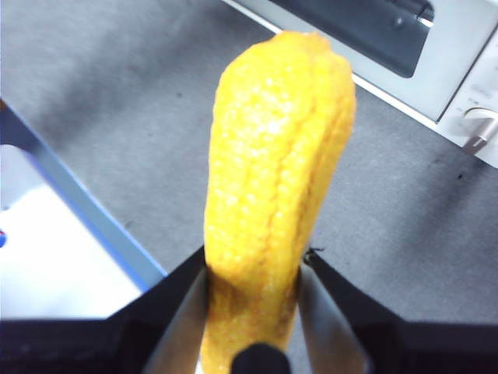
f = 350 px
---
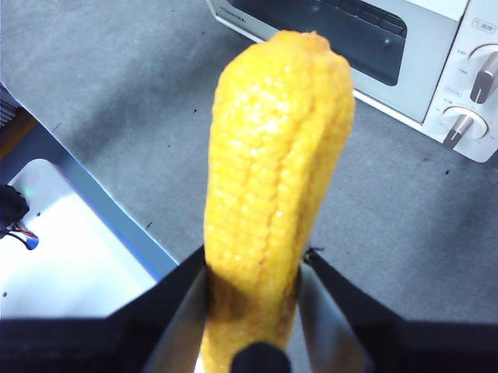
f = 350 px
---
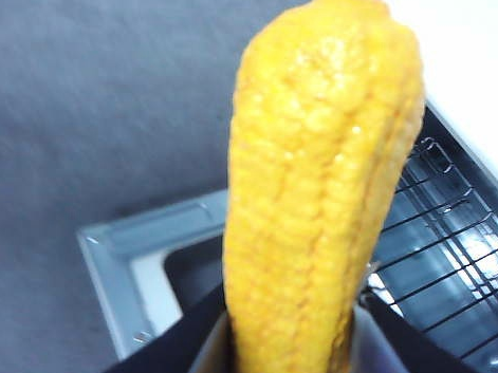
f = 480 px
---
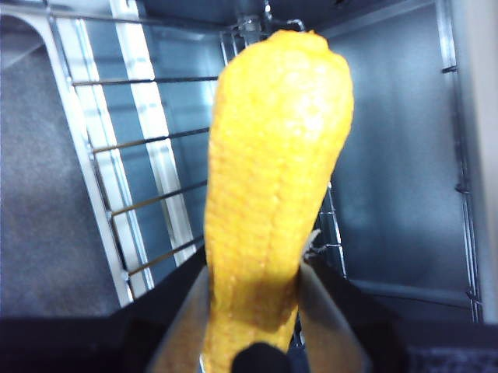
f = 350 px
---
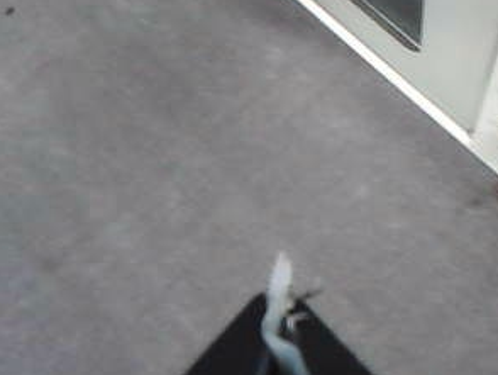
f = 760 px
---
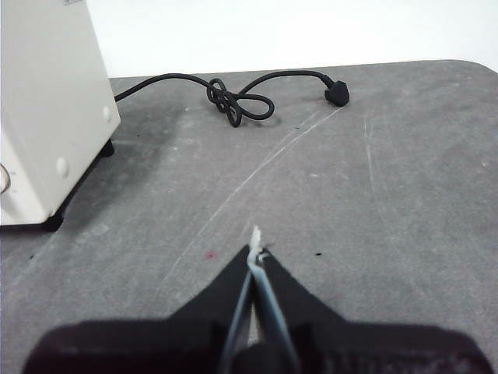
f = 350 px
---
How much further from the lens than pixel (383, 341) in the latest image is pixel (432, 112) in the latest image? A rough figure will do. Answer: about 44 cm
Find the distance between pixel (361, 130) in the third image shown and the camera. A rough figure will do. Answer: about 8 cm
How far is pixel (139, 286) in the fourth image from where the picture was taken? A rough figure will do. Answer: about 22 cm
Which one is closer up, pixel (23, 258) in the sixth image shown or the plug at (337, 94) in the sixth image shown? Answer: pixel (23, 258) in the sixth image shown
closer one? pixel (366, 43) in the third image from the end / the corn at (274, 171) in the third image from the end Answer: the corn at (274, 171) in the third image from the end
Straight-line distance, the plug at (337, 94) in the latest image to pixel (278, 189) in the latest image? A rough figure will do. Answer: about 23 cm
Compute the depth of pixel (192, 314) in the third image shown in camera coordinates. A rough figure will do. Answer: about 11 cm
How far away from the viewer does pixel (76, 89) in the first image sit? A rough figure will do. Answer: about 45 cm
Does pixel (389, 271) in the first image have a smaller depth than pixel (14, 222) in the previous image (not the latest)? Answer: yes
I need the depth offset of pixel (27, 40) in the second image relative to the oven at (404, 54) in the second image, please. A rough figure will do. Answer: about 32 cm
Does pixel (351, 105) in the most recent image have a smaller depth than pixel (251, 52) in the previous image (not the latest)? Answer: no
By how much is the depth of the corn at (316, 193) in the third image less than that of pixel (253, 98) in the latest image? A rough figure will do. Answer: 42 cm
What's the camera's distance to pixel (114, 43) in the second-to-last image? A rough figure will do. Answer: about 43 cm
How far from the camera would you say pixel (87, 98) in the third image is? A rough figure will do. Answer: about 46 cm
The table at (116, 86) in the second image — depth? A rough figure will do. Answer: about 51 cm
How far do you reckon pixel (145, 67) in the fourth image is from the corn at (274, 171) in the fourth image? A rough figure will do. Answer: about 18 cm
